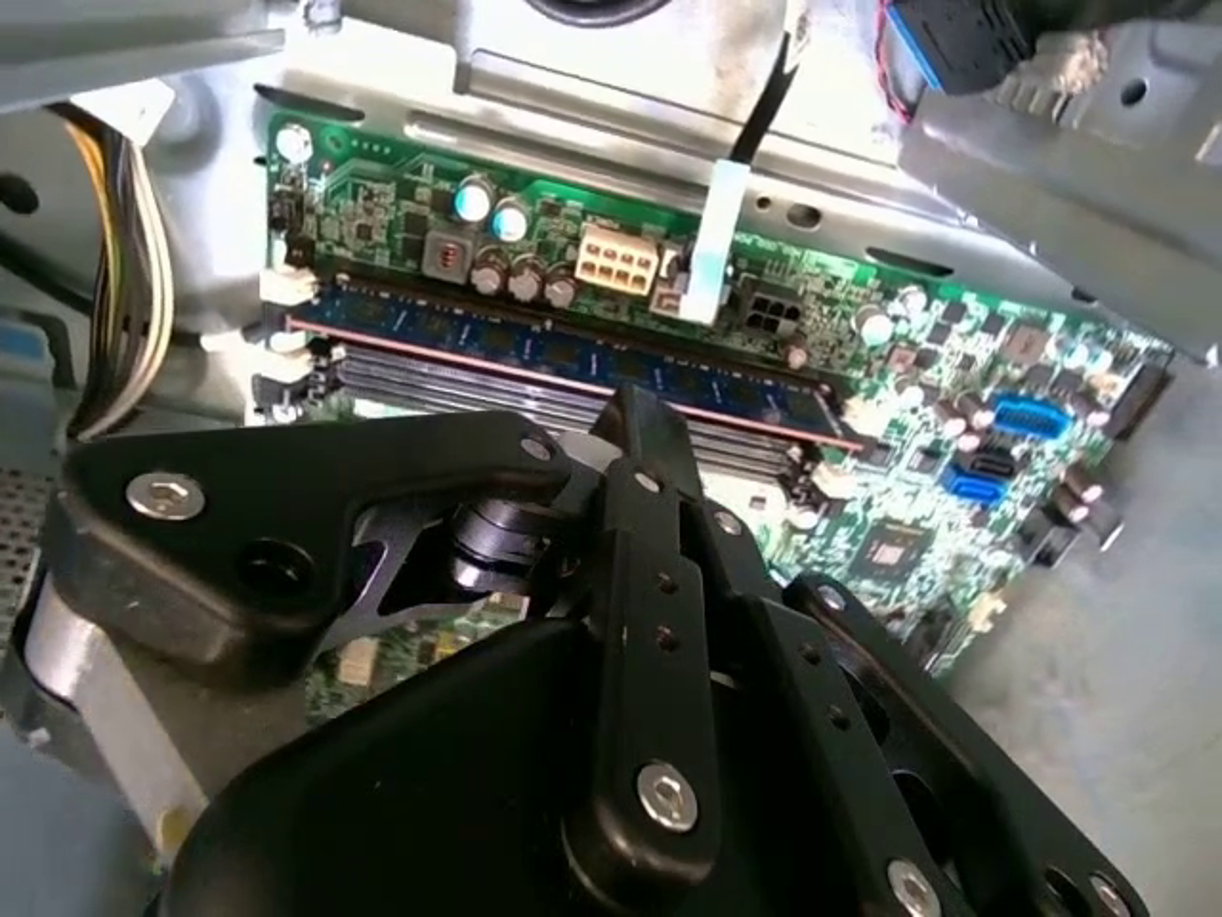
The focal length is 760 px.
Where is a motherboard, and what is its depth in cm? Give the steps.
Location: (905, 430)
Edge pixels: (295, 308), (1121, 521)
Size in the image = sqrt((1121 - 295)^2 + (521 - 308)^2) = 853 px
True size ≈ 23.4 cm
Depth = focal length * true size / size in the image = 760 * 23.4 / 853 = 20.8 cm
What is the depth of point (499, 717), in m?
0.072
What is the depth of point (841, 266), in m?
0.193
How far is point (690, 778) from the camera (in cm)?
6.5
